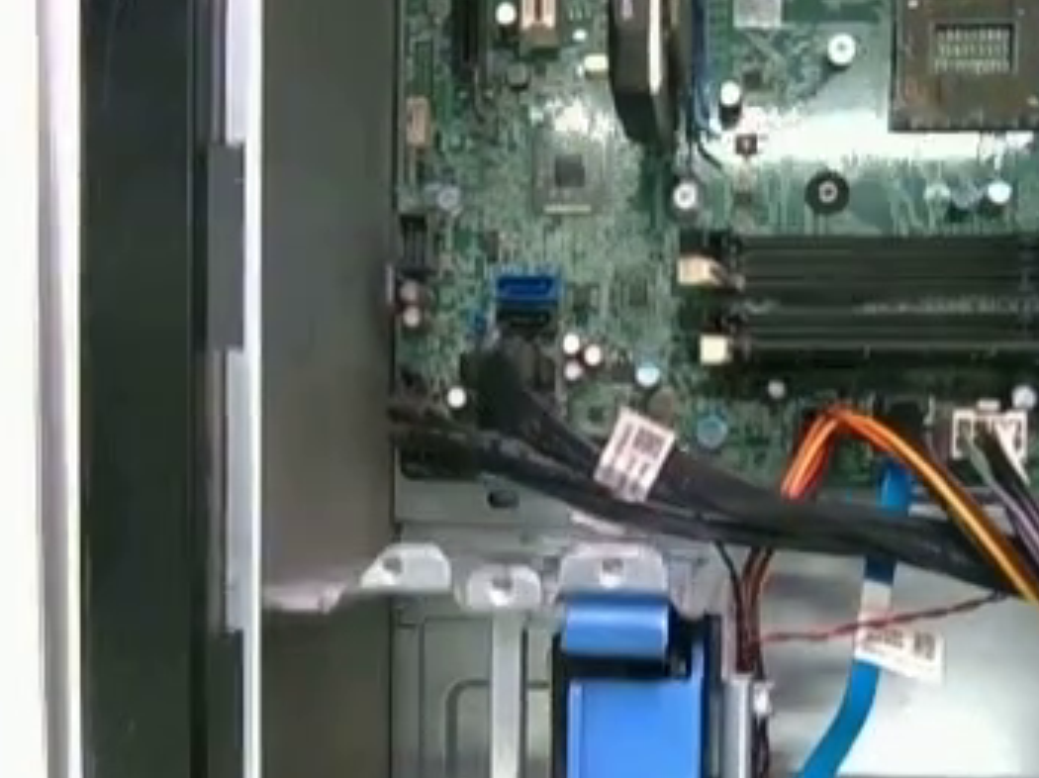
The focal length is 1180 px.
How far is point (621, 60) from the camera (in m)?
0.262
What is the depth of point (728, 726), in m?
0.202
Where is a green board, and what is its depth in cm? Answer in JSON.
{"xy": [518, 167], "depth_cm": 33.2}
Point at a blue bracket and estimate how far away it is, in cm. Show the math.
Pixel: (630, 660)
Endpoints: (562, 721), (705, 721)
Size in the image = 705 − 562 = 143 px
Real size ≈ 2.3 cm
Distance from the camera = focal length × real size ÷ size in the image = 1180 × 2.3 ÷ 143 = 19.0 cm
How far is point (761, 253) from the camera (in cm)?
31.9
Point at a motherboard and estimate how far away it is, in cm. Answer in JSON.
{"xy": [764, 146], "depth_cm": 32.5}
